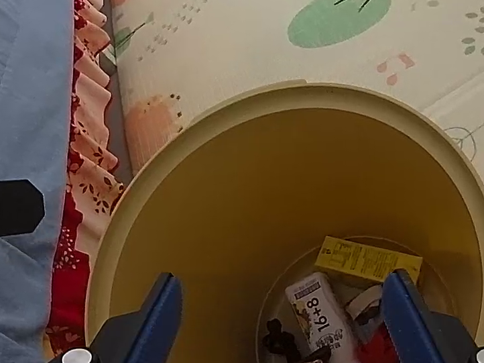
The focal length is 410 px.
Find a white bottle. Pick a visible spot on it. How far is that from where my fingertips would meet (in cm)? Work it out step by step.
Where the fingertips would meet: pixel (281, 289), depth ≈ 12.9 cm
White bottle: pixel (324, 325), depth ≈ 42.2 cm
Forward = object depth - fingertip depth = 42.2 - 12.9 = 29.3 cm
Right of the fingertips ≈ 4.8 cm
Down from the fingertips ≈ 12.4 cm
Straight-line distance = √(forward² + right² + down²) = √(29.3² + 4.8² + 12.4²) = 32.2 cm
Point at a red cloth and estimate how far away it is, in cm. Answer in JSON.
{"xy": [375, 351], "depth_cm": 39.5}
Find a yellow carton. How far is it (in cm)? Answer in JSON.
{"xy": [367, 257], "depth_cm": 44.0}
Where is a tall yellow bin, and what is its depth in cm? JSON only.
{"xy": [213, 194], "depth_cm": 36.4}
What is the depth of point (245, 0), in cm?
87.7
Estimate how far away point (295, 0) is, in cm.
80.7
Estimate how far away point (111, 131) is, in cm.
73.8
